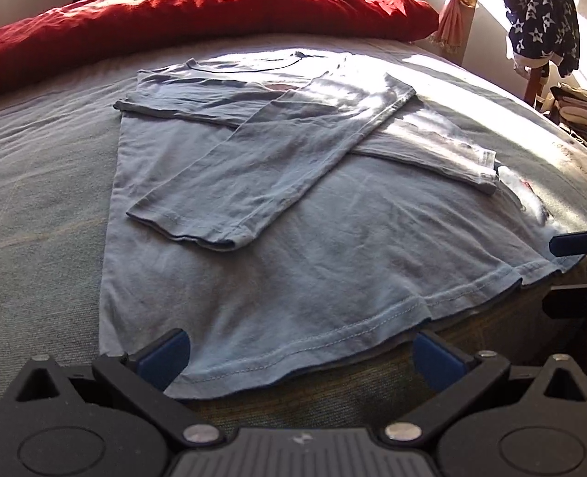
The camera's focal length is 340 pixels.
What is the distance between pixel (269, 121) and pixel (170, 54), measured point to point?
(A) 3.072 metres (B) 1.605 metres (C) 0.839 metres (D) 0.438 metres
D
What's the depth of pixel (515, 179) in this frame?
(A) 0.093 metres (B) 0.165 metres (C) 0.292 metres
C
Estimate the distance between the camera and pixel (335, 213).
(A) 0.050 metres (B) 0.107 metres (C) 0.229 metres
C
Say how far pixel (155, 281) is from pixel (515, 179).
(A) 0.144 metres (B) 0.219 metres (C) 0.095 metres (D) 0.333 metres
D
